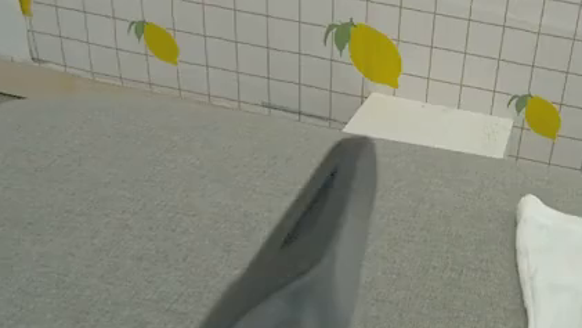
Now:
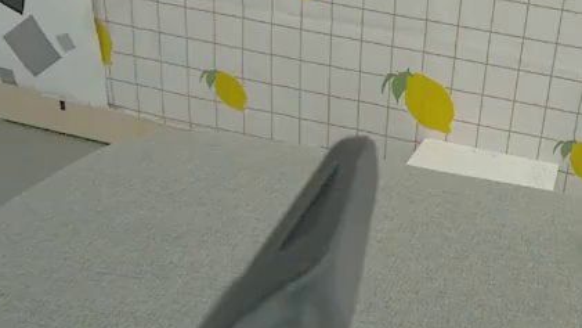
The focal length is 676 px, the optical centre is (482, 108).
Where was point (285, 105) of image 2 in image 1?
[221, 59]
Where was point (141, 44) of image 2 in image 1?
out of view
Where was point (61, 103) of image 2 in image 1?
out of view
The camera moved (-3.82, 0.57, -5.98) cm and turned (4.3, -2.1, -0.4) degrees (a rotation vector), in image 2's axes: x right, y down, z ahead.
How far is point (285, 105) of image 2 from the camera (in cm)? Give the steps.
Same point in image 1: (221, 59)
Lens distortion: small
Corrected for the turn = (221, 59) rotated by (-4.3, 2.1, 0.4) degrees = (250, 108)
Shift in x = 250 − 285 = -35 px
Pixels from centre = 250 − 482 = -232 px
Depth = (focal length × move right − pixels from centre × move ahead) / shift = (676 × (-3.82) − (-232) × (-5.98)) / (-35) = (-2582.32 − 1387.36) / (-35) = -3969.68 / (-35) = 113.4 cm
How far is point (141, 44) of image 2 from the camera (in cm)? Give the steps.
Same point in image 1: out of view, so can't triangulate
Estimated depth ≈ 114.4 cm
